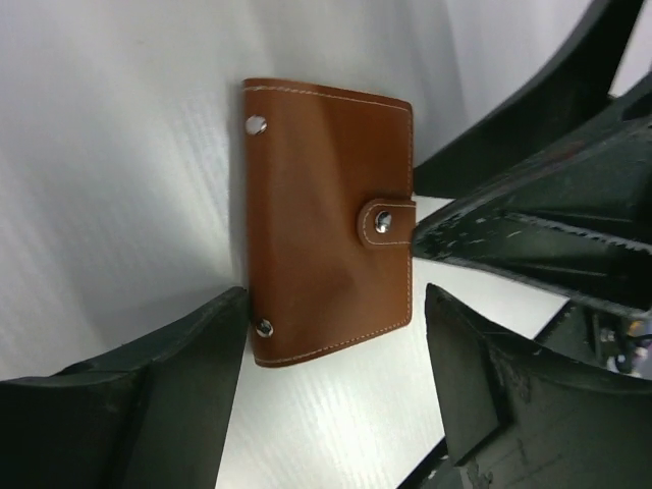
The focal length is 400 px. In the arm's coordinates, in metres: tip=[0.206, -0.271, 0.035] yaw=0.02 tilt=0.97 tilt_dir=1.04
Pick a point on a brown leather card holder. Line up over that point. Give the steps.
Brown leather card holder: pixel (331, 206)
Where the gripper would land: (322, 293)
Gap right in the image: about 0.004 m
Gap up in the image: about 0.034 m
Image right, in the arm's axes = (cos(yaw), sin(yaw)) = (cos(0.02), sin(0.02)) = (1.000, 0.020)
Image up, in the arm's axes = (-sin(yaw), cos(yaw)) = (-0.020, 1.000)
Move = gap right * image right + gap up * image up = 0.004 * (1.000, 0.020) + 0.034 * (-0.020, 1.000) = (0.003, 0.034) m
New position = tip + move = (0.206, -0.271) + (0.003, 0.034) = (0.209, -0.237) m
Length of the move = sqrt(0.003^2 + 0.034^2) = 0.034 m
Lined up before the move (within 0.02 m)? 0.034 >= 0.02, so no
